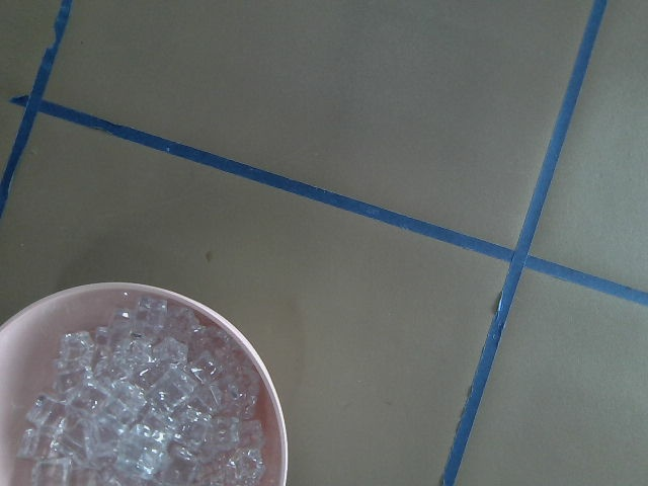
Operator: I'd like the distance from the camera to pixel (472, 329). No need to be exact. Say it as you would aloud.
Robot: Thirty-seven centimetres
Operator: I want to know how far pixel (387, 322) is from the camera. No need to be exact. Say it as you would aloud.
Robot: Thirty-seven centimetres
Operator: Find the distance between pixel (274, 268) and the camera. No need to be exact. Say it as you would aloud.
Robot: Thirty-seven centimetres
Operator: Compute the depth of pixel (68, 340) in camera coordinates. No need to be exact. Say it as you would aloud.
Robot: Thirty-three centimetres
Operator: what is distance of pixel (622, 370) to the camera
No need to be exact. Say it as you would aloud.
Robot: Thirty-seven centimetres
